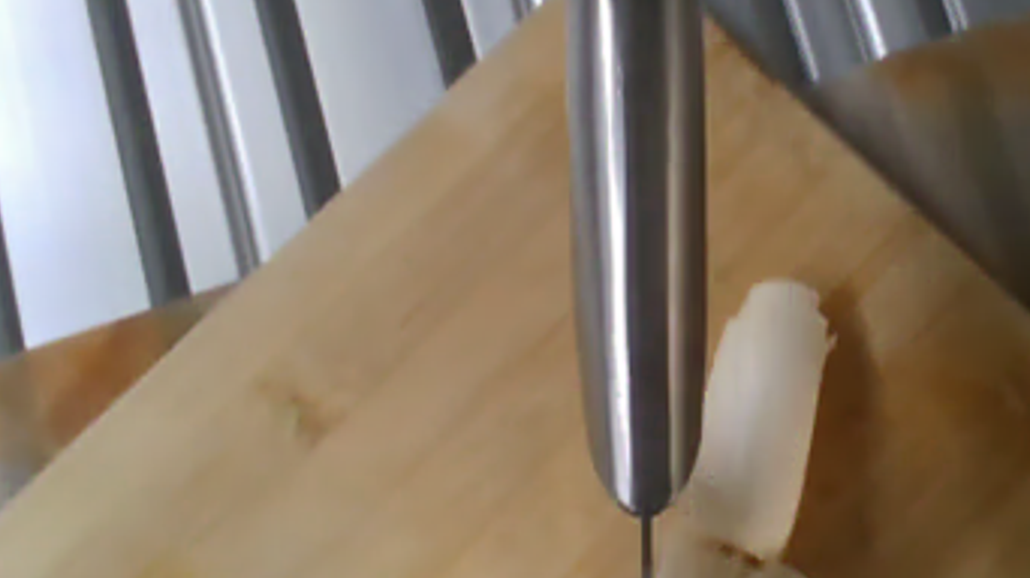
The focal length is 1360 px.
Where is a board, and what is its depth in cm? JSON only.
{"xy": [320, 525], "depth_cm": 29.6}
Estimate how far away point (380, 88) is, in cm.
33.7
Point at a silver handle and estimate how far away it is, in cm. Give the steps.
Location: (636, 88)
Edges: (573, 141), (703, 141)
Span in pixels = 703 − 573 = 130 px
Physical span ≈ 1.5 cm
Distance = focal length × physical span ÷ span in pixels = 1360 × 1.5 ÷ 130 = 15.7 cm
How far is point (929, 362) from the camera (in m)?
0.307
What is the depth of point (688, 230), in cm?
15.8
